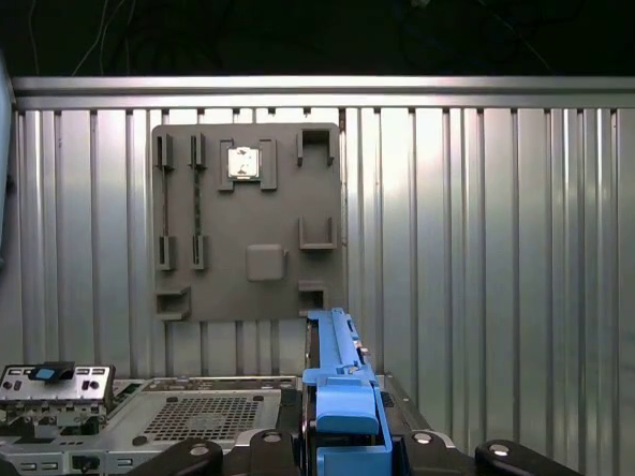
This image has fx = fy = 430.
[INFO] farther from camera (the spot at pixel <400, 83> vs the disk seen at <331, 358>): The spot at pixel <400, 83>.
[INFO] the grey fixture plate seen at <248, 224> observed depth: 0.47 m.
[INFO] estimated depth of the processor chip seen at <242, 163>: 0.46 m.
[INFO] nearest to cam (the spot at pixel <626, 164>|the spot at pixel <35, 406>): The spot at pixel <35, 406>.
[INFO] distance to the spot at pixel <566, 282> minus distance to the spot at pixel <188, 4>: -0.82 m.
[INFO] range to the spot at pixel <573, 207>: 0.50 m.
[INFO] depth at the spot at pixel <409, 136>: 0.49 m.
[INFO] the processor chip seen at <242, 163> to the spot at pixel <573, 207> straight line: 0.38 m.
